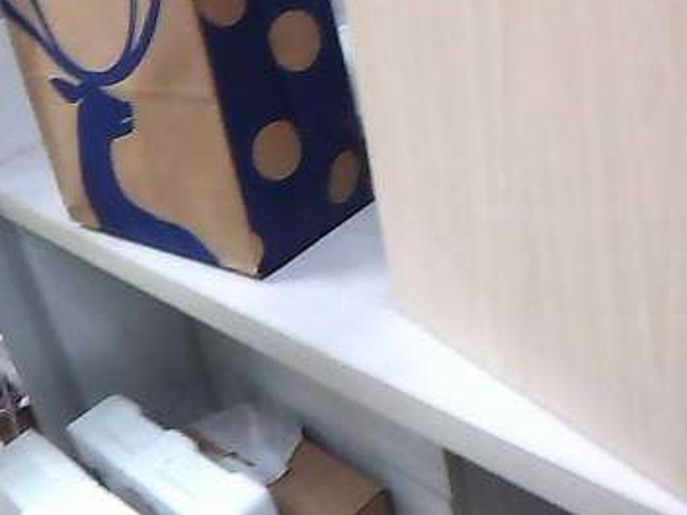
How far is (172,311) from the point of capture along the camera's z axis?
968mm

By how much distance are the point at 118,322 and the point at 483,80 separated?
26.70 inches

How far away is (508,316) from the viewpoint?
374mm

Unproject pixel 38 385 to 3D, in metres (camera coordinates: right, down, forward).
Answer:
(-0.316, 0.132, 0.893)

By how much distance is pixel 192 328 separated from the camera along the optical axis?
992 millimetres

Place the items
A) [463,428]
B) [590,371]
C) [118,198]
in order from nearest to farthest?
[590,371] < [463,428] < [118,198]

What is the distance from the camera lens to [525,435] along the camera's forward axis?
1.212 ft

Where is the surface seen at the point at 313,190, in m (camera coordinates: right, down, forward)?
(-0.019, -0.041, 0.544)

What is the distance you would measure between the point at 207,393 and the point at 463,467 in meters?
0.382

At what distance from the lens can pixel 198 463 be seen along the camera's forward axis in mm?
777

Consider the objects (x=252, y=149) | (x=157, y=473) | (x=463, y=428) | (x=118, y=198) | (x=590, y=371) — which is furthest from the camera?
(x=157, y=473)

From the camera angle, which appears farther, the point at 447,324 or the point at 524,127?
the point at 447,324

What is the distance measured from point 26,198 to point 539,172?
52.9cm

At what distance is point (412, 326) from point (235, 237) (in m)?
0.129

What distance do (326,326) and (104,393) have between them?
0.544 m

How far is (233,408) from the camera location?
932 millimetres

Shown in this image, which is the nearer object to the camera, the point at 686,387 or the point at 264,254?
the point at 686,387

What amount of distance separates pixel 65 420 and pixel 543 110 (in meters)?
0.747

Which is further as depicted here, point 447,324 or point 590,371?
point 447,324

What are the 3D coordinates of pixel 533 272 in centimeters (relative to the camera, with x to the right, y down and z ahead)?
(7.2, 0.6, 34.7)

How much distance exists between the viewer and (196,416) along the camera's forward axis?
3.348ft

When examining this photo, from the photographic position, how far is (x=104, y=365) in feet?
3.058

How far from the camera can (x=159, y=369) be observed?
975mm
